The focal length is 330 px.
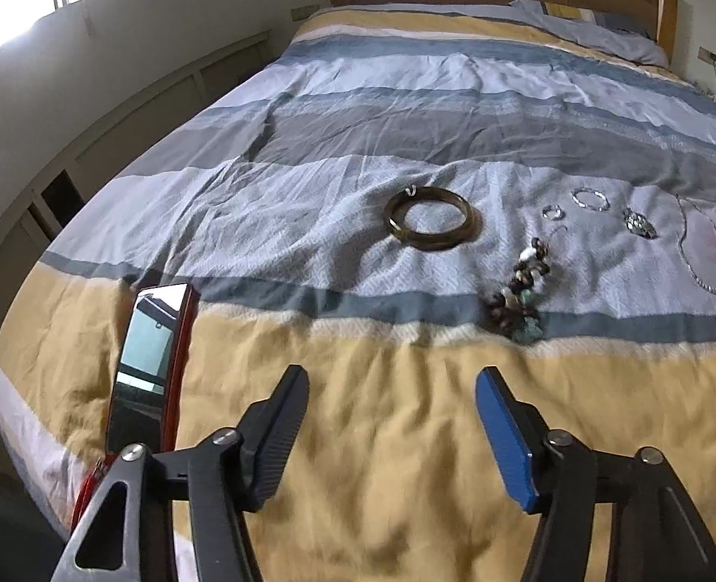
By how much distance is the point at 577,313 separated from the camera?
191mm

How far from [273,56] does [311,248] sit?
80.12 inches

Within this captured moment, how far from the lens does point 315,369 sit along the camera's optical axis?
0.204 m

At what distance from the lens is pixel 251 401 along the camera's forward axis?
0.190m

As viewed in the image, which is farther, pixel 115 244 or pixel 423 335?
pixel 115 244

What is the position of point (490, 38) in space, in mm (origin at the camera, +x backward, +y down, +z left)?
(-824, -867, -426)

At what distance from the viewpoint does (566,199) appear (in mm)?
260

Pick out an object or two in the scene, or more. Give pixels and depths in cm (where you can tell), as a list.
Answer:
- pillow (590, 31)
- brooch (640, 226): 22.5 cm
- brown bangle (428, 243)
- small ring (552, 212)
- silver bracelet (590, 199)
- red-framed mirror (152, 350)

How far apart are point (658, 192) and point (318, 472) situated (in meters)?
0.428

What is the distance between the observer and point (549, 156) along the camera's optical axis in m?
0.309

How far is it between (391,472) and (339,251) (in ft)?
0.536

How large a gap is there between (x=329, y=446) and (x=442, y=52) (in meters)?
0.938

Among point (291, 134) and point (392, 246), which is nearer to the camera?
point (392, 246)

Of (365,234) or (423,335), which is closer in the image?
(423,335)

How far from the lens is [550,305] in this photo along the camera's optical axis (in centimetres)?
20.0

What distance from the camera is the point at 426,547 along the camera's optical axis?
12.5 cm

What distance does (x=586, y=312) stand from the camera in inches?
7.47

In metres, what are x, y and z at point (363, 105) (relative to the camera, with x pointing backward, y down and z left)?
(-0.459, -0.287, -0.003)
